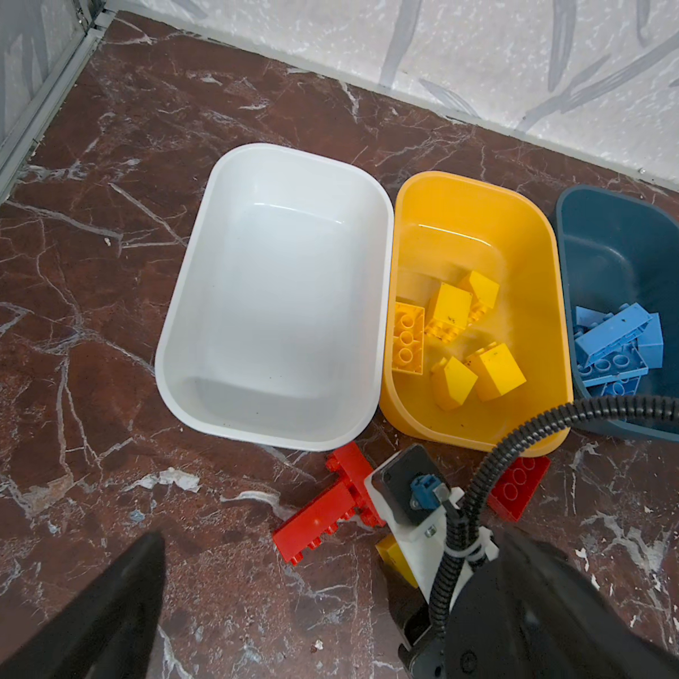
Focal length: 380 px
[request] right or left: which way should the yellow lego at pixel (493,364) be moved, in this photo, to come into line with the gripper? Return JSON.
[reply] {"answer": "left"}
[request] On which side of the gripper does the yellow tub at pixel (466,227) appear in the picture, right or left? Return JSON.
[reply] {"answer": "right"}
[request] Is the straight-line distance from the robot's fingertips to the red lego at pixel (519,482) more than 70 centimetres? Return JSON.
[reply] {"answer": false}
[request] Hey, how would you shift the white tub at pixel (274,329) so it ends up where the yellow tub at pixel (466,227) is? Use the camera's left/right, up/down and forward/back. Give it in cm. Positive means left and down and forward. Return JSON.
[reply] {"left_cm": -20.3, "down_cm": -10.6, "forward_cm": 6.7}
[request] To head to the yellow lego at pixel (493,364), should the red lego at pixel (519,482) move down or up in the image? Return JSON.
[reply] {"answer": "up"}
